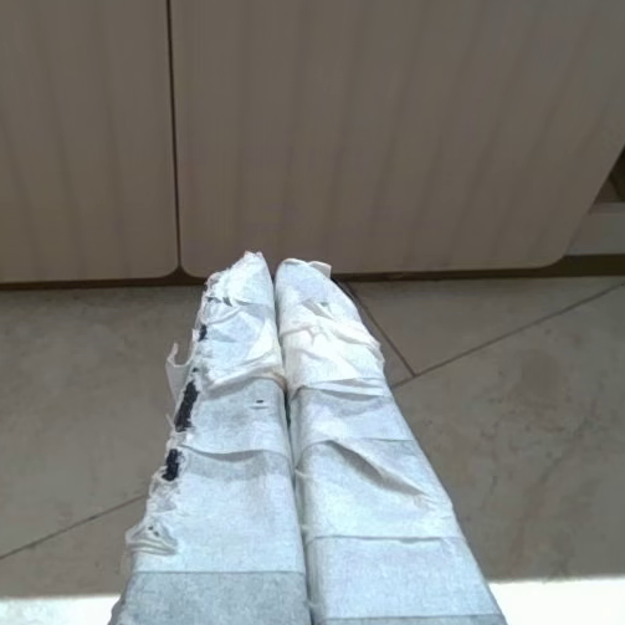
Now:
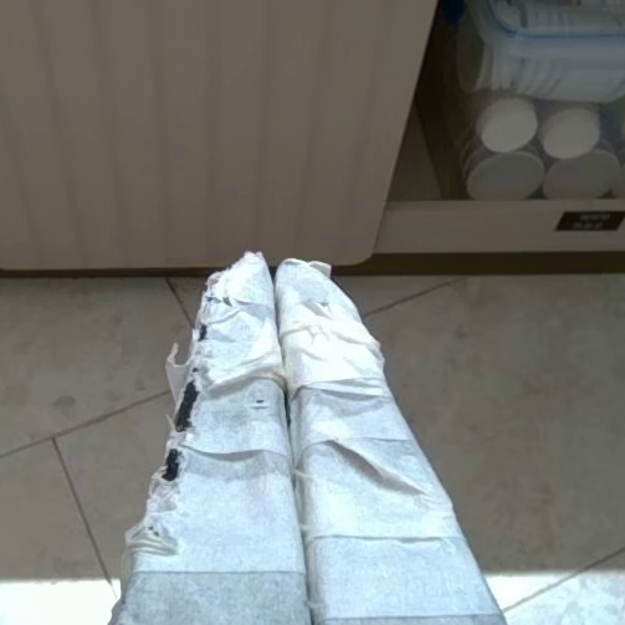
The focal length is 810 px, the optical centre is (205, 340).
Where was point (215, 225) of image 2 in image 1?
[416, 230]
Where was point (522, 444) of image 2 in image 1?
out of view
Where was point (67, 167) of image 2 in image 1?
[290, 174]
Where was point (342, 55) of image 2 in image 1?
[593, 60]
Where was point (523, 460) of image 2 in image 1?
out of view
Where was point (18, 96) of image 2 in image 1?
[263, 104]
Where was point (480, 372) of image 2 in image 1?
out of view
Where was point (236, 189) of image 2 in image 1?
[449, 194]
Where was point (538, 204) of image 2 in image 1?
out of view
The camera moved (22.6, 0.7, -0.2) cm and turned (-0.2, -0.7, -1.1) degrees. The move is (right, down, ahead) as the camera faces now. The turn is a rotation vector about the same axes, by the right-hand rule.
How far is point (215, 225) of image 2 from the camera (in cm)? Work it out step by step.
In image 1: (416, 230)
Lens distortion: small
Corrected for the turn = (416, 230) rotated by (0.2, 0.7, 1.1) degrees = (429, 231)
Shift in x = 429 − 215 = 214 px
Pixels from centre = 429 − 205 = 224 px
Depth = (focal length × move right − pixels from centre × move ahead) / shift = (810 × 22.6 − 224 × (-0.2)) / 214 = (18306 − (-44.8)) / 214 = 18350.8 / 214 = 85.8 cm
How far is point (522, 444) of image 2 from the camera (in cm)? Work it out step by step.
In image 1: out of view, so can't triangulate
Depth by eye ≈ 83.5 cm
